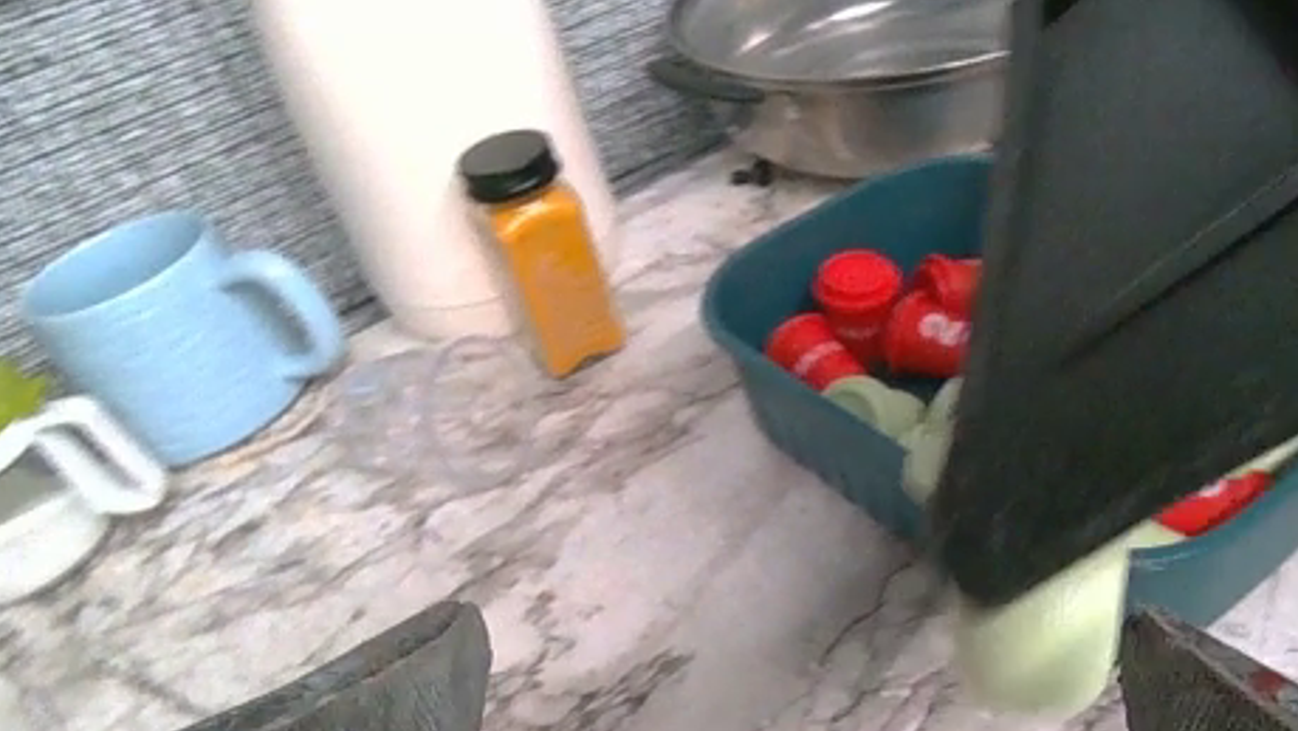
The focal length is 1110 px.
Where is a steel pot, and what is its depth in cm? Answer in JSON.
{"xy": [847, 40], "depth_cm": 68.5}
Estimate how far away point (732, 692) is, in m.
0.380
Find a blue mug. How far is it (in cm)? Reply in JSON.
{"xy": [196, 337], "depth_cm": 48.9}
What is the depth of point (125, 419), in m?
0.491
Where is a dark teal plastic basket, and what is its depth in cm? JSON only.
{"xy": [915, 210], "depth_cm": 50.0}
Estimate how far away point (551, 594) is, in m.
0.428
